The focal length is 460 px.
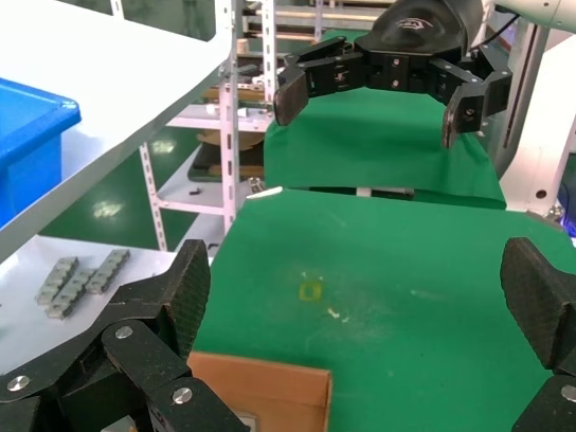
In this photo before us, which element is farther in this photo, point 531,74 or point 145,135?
point 531,74

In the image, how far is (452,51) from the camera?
32.7cm

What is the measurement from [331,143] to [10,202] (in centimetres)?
119.6

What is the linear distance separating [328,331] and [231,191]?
35.8 cm

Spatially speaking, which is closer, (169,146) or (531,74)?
(531,74)

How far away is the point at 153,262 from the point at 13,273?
0.823 ft

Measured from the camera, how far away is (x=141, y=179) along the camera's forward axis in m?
2.698

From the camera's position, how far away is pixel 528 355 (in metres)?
0.582

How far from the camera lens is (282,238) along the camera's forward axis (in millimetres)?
798

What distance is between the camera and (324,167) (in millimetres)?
1504

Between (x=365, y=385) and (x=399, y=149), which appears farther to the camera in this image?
(x=399, y=149)

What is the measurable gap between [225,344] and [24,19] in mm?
530

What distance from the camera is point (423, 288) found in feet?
2.268

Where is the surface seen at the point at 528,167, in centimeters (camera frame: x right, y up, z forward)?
(103.4, 20.7, 190.2)

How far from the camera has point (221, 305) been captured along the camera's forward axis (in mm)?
660

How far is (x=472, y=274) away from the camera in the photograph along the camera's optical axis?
717mm

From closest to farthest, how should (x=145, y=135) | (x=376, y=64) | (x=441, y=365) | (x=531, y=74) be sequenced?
1. (x=376, y=64)
2. (x=145, y=135)
3. (x=441, y=365)
4. (x=531, y=74)

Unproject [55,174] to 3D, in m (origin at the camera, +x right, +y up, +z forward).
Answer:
(-0.179, 0.032, 0.370)

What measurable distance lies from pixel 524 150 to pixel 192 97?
5.523 ft

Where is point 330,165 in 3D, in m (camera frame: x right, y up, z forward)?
(0.141, 0.163, 1.495)

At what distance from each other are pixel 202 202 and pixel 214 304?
118.8cm

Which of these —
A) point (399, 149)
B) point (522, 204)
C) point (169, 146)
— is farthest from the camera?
point (169, 146)

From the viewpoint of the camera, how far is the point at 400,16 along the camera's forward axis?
340mm
